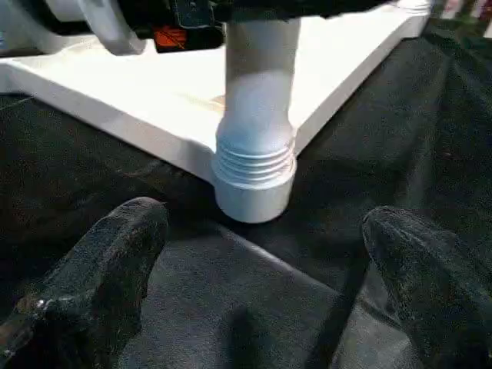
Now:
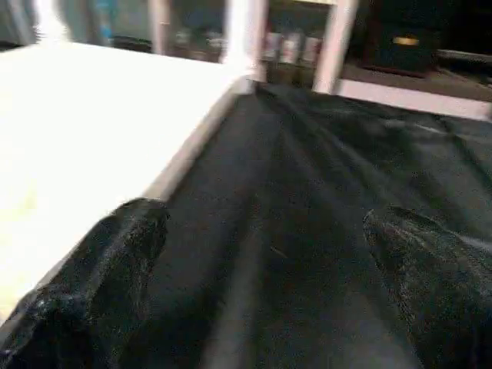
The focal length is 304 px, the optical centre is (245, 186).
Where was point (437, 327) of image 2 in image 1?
on the gripper
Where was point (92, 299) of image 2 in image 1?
on the gripper
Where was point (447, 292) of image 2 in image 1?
on the gripper
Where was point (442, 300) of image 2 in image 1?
on the gripper
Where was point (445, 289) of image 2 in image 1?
on the gripper
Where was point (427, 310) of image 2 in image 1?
on the gripper
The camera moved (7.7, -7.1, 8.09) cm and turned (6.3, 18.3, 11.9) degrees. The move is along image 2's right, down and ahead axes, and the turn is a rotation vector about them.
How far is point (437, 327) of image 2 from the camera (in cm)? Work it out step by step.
Same point in image 1: it moves with the camera, so can't triangulate
Depth: about 6.5 cm
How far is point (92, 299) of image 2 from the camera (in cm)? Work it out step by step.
Same point in image 1: it moves with the camera, so can't triangulate
Depth: about 6.3 cm
